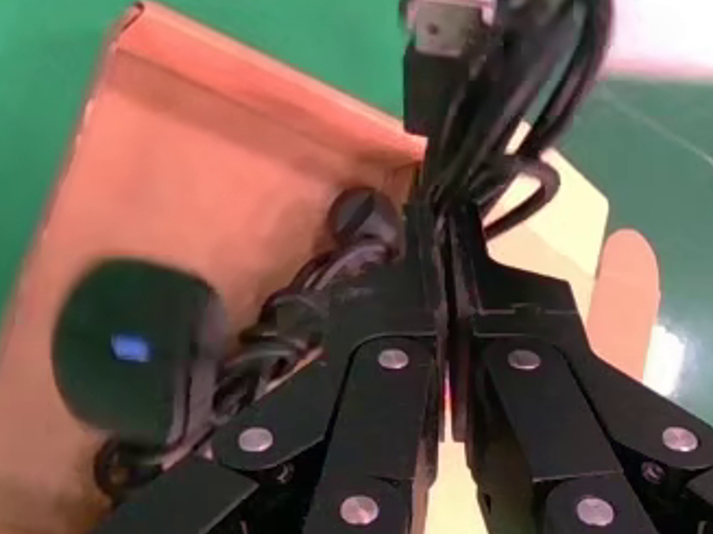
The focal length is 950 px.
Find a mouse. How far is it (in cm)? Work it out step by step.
Location: (140, 328)
Endpoints: (115, 436), (158, 265)
Size in pixels = √((158 - 115)² + (436 - 265)²) = 176 px
Real size ≈ 7.9 cm
Depth = focal length · real size / size in pixels = 950 · 7.9 / 176 = 42.6 cm
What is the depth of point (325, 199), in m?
0.50
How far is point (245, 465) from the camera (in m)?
0.10
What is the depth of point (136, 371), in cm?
41.8
